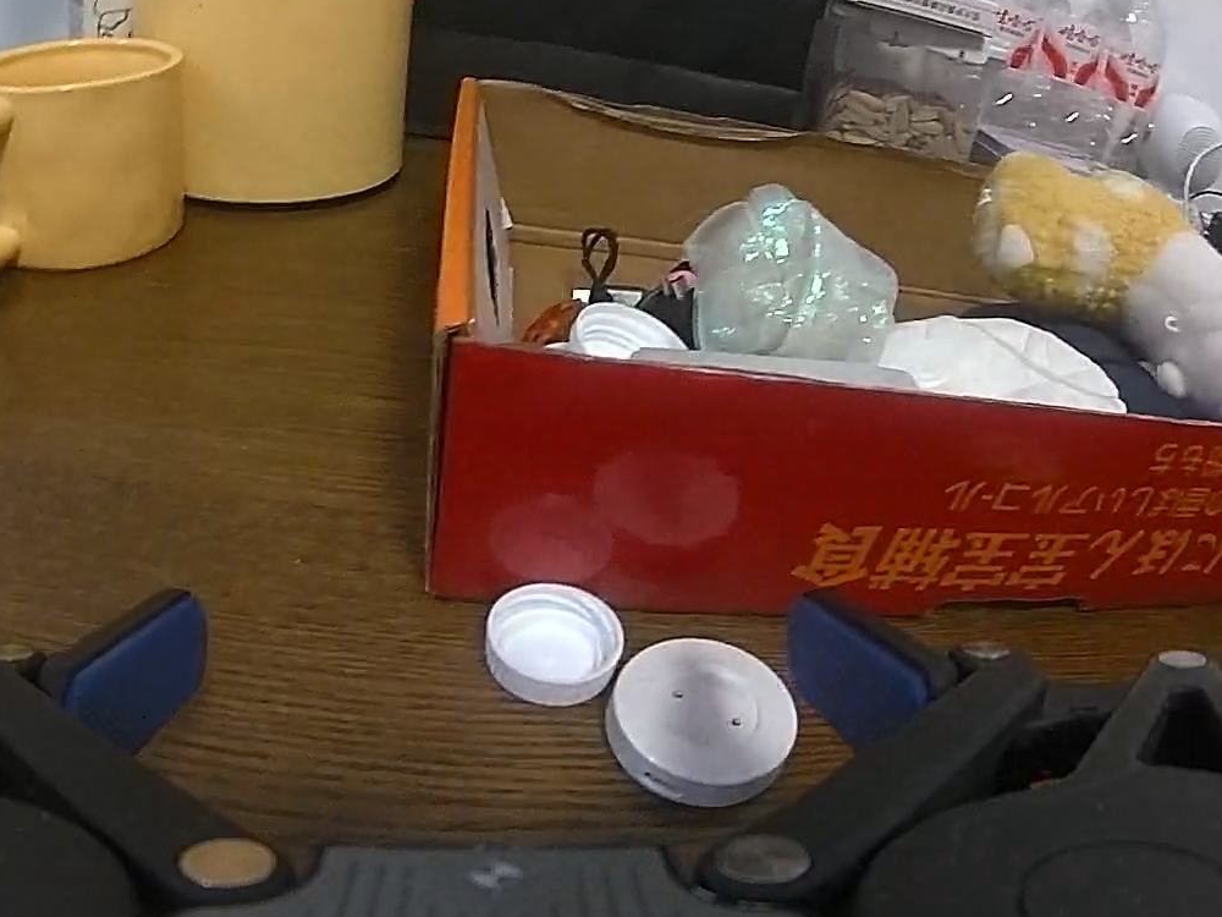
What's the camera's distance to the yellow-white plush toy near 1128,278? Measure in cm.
Its depth is about 27 centimeters.

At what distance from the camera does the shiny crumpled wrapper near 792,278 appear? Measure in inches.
10 inches, roughly.

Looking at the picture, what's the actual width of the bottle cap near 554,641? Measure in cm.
Something like 3 centimeters.

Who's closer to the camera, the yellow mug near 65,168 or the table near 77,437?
The table is closer to the camera.

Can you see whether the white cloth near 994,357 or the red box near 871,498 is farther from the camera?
The white cloth is the more distant one.

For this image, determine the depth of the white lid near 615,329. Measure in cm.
Its depth is about 27 centimeters.

